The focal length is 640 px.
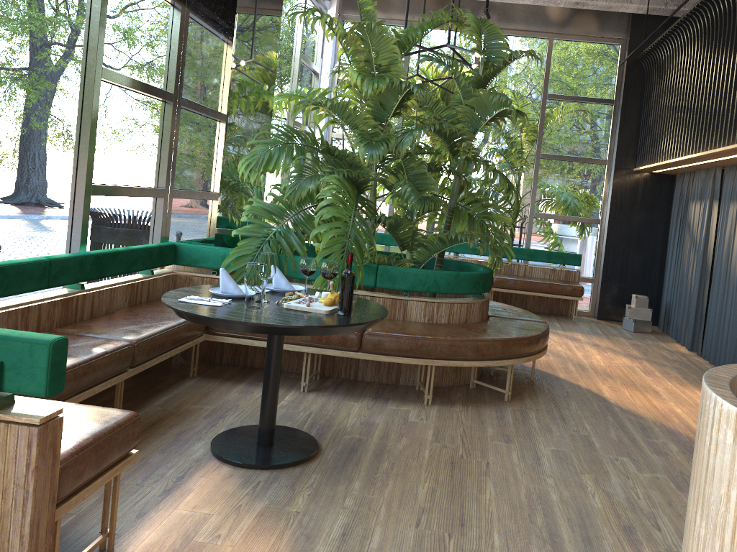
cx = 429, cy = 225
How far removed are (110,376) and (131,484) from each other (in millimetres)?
579

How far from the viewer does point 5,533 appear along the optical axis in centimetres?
174

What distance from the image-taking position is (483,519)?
8.98ft

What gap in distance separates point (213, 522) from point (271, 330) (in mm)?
765

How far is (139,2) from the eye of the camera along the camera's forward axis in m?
4.20

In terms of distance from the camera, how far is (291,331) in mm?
2730

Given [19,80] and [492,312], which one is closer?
[19,80]

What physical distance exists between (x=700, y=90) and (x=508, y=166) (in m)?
3.00

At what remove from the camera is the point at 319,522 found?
2567mm

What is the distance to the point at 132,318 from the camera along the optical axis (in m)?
3.73

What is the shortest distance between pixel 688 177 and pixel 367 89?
182 inches

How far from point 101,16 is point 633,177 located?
6.64m

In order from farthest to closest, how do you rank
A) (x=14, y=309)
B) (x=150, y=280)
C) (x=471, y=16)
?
(x=471, y=16) > (x=150, y=280) > (x=14, y=309)

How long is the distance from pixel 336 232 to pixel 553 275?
4.98 m

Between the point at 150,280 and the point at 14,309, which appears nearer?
the point at 14,309

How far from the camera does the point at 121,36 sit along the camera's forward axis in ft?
13.2

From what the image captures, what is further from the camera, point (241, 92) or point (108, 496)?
point (241, 92)

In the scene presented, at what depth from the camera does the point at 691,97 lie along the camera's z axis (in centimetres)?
651

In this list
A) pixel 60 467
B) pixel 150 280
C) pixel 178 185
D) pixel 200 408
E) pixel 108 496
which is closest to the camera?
pixel 60 467

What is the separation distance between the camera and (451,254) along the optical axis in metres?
8.89

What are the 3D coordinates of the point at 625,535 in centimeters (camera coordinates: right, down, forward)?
(84, 133, 273)

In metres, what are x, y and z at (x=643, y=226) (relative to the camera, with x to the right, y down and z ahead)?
(2.83, 0.02, 8.48)

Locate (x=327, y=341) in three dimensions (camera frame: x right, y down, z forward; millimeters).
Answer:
(-650, 750, 4096)
